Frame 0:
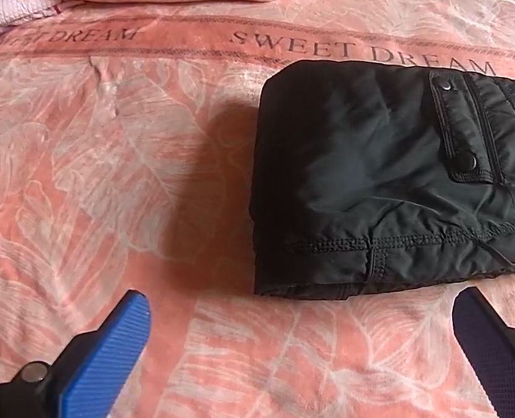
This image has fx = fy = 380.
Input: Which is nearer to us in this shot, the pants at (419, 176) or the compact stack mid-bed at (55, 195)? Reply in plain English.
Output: Of the pants at (419, 176) and the compact stack mid-bed at (55, 195), the shallower in depth is the pants.
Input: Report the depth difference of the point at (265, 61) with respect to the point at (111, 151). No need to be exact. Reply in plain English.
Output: Depth-wise, the point at (265, 61) exceeds the point at (111, 151) by 8 cm.
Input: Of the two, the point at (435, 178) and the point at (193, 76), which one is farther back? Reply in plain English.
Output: Depth comparison of the point at (435, 178) and the point at (193, 76): the farther is the point at (193, 76).
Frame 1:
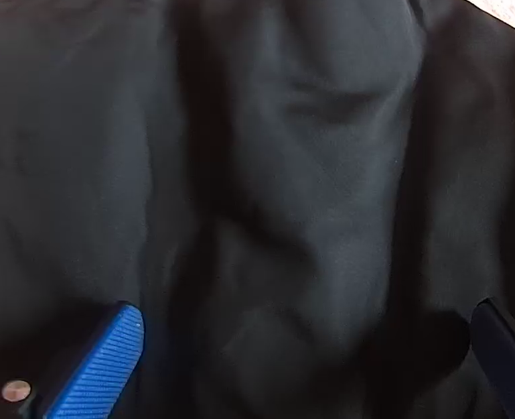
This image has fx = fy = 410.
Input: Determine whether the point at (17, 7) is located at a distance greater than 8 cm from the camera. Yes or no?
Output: Yes.
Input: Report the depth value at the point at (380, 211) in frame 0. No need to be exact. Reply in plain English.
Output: From the lens, the point at (380, 211) in frame 0 is about 26 cm away.
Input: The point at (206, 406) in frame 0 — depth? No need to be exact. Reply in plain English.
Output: The distance from the camera to the point at (206, 406) in frame 0 is 25 cm.
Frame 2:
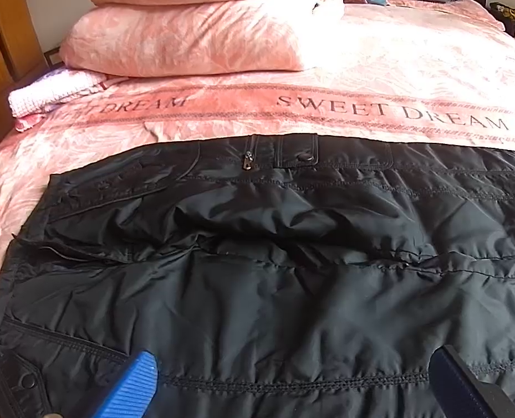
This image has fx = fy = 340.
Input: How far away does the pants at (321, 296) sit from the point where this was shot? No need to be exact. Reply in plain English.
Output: The pants at (321, 296) has a depth from the camera of 28 cm.
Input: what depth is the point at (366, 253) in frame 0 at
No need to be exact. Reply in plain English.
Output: Looking through the camera, the point at (366, 253) in frame 0 is about 24 cm away.
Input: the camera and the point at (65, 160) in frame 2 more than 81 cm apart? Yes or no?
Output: No.
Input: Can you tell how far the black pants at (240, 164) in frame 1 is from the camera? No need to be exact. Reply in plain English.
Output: From the lens, the black pants at (240, 164) in frame 1 is about 13 cm away.
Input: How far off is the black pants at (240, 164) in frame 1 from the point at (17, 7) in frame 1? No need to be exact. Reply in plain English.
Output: The point at (17, 7) in frame 1 and the black pants at (240, 164) in frame 1 sit about 14 cm from each other.
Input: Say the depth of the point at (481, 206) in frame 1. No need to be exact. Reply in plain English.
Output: The camera sees the point at (481, 206) in frame 1 at a depth of 13 cm.
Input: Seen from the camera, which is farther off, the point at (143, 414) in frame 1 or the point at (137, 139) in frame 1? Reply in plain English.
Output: From the camera's viewpoint, the farther of the point at (143, 414) in frame 1 and the point at (137, 139) in frame 1 is the point at (137, 139) in frame 1.
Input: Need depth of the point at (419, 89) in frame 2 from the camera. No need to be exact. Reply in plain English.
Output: The point at (419, 89) in frame 2 lies at roughly 58 cm from the camera.
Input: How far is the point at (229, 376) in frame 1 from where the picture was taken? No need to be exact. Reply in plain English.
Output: Looking through the camera, the point at (229, 376) in frame 1 is about 11 cm away.
